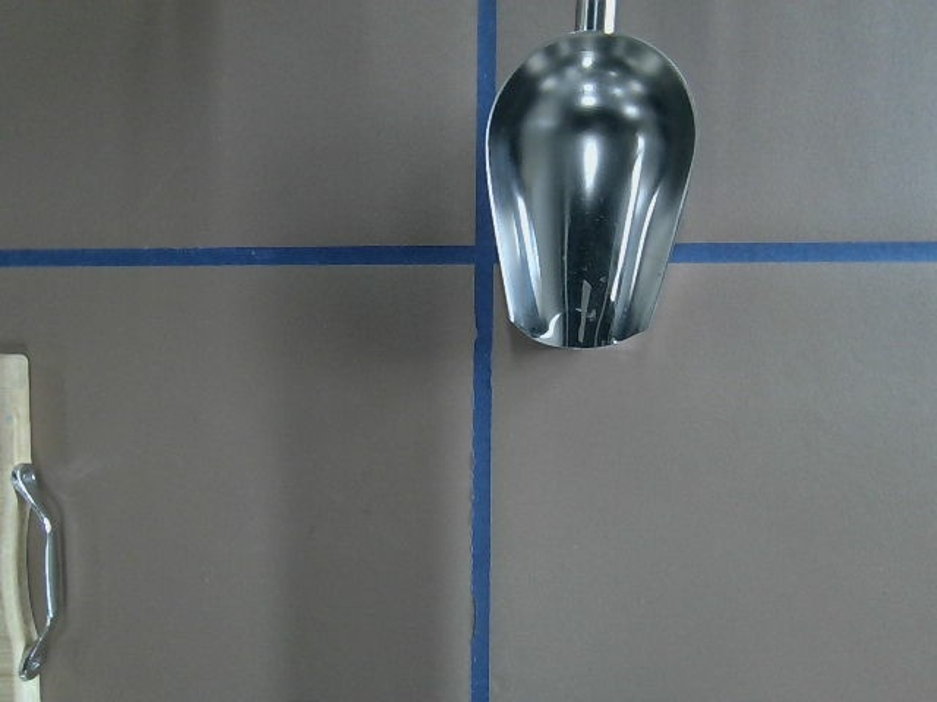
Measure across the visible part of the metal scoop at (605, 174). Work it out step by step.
Physical size ≈ 9.4 cm
Opposite edges: (486, 174), (688, 174)
Apparent size = 688 - 486 = 202 px
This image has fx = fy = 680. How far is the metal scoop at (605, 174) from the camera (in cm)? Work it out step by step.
Distance from the camera = focal length × physical size / apparent size = 680 × 9.4 / 202 = 31.6 cm
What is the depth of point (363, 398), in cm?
36.7
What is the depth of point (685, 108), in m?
0.306
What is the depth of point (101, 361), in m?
0.381
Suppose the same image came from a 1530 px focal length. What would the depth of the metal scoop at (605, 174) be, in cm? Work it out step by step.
Distance from the camera = focal length × physical size / apparent size = 1530 × 9.4 / 202 = 71.2 cm
